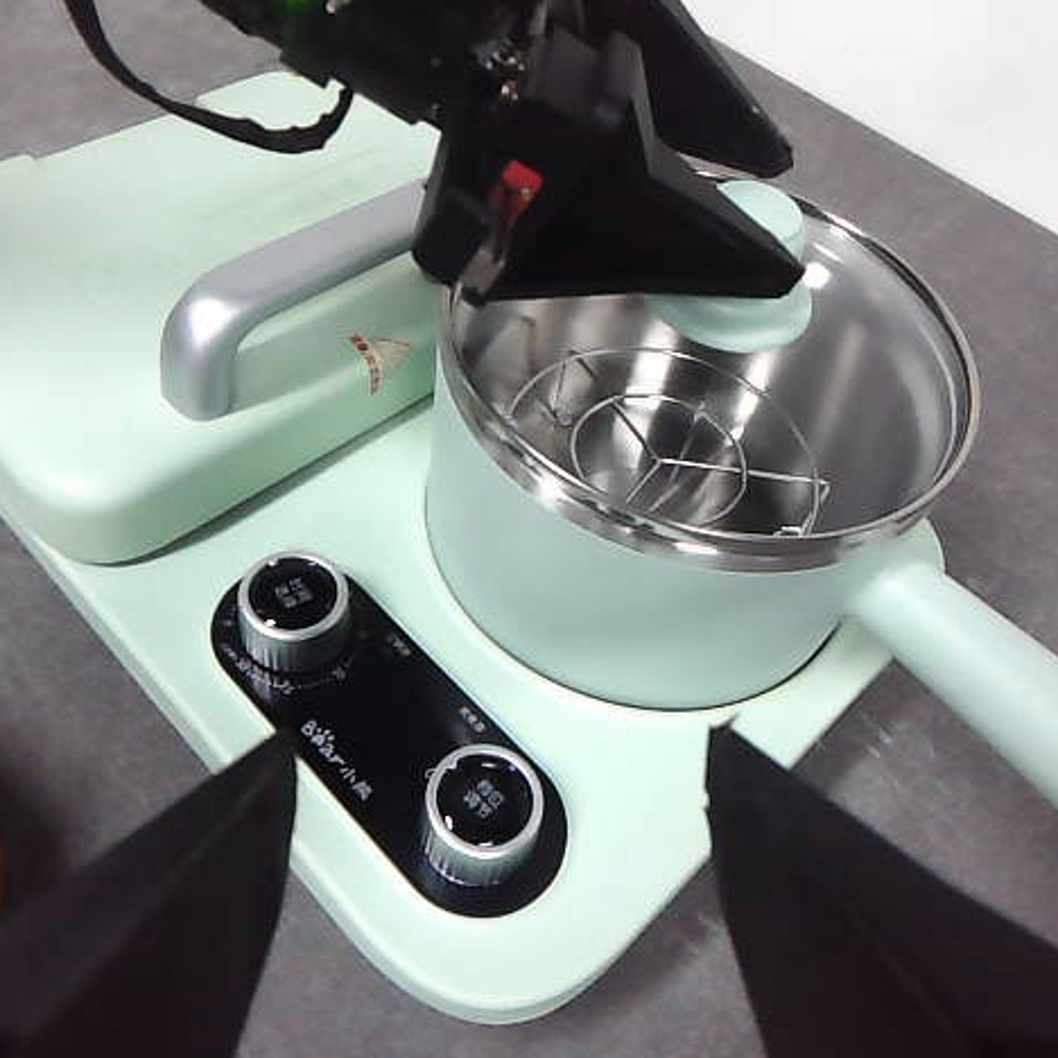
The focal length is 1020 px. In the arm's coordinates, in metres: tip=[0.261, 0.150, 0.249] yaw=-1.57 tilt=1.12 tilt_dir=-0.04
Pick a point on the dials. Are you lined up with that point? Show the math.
Dials: pixel (295, 611)
Where the gripper would land if lowered straight down: below the picture
Error right in the picture ~ -0.049 m
Error up in the picture ~ 0.126 m
Picture right, in the arm's axes = (cos(yaw), sin(yaw)) = (cos(-1.57), sin(-1.57)) = (0.001, -1.000)
Picture up, in the arm's axes = (-sin(yaw), cos(yaw)) = (1.000, 0.001)
Move = error right * picture right + error up * picture up = -0.049 * (0.001, -1.000) + 0.126 * (1.000, 0.001) = (0.126, 0.049) m
Goal = tip + move = (0.261, 0.150) + (0.126, 0.049) = (0.387, 0.199) m
Length of the move = sqrt(0.126**2 + 0.049**2) = 0.135 m
Lined up (within 0.02 m)? 0.135 >= 0.02, so no
